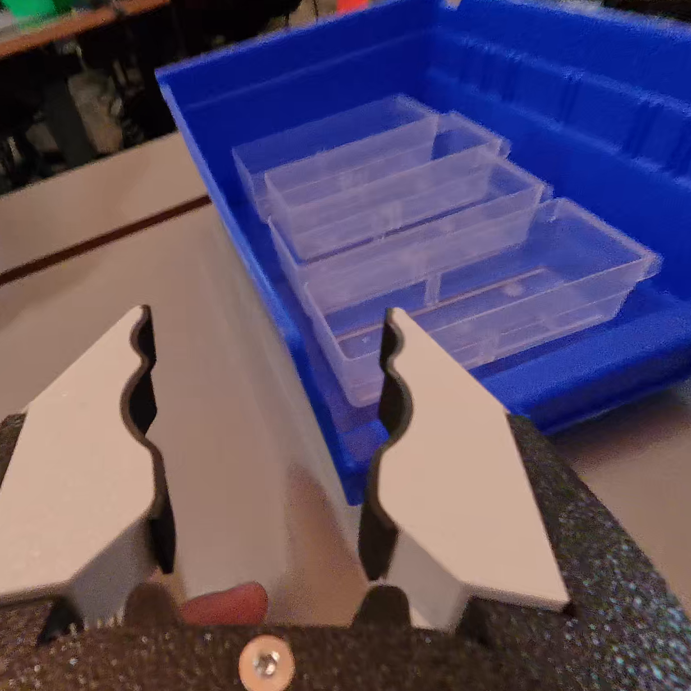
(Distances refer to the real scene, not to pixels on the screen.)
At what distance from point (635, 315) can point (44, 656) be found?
270mm

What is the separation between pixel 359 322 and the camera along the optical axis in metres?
0.253

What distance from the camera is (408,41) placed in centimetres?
34.5

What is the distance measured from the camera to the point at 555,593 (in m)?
0.066

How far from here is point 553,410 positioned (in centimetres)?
16.8

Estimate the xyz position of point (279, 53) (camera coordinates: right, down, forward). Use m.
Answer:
(-0.049, -0.202, 0.315)

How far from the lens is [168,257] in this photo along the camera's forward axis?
0.321 m

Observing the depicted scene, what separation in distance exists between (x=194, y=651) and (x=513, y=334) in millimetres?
198

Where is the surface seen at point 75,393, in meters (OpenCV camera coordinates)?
(-0.058, 0.010, 0.087)

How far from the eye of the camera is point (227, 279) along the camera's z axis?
0.299m

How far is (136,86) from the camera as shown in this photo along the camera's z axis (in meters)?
1.682

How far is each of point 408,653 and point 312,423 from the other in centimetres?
16.7

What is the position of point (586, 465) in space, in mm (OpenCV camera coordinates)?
(93, 48, 199)

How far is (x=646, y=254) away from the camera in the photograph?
0.711 ft

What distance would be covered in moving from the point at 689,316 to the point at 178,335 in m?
0.234

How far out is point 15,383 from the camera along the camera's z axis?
244 mm
